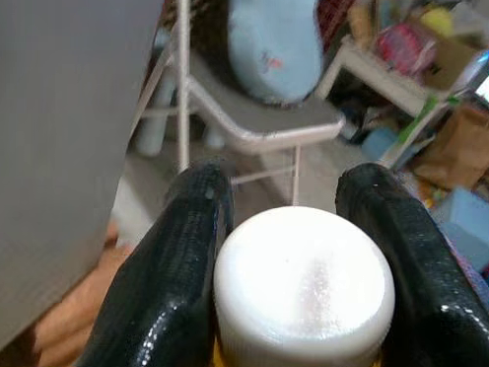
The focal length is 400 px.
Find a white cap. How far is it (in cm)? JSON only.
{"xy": [305, 283], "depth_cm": 6.2}
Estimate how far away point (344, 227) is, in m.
0.070
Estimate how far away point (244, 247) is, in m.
0.067
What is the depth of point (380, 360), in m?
0.067
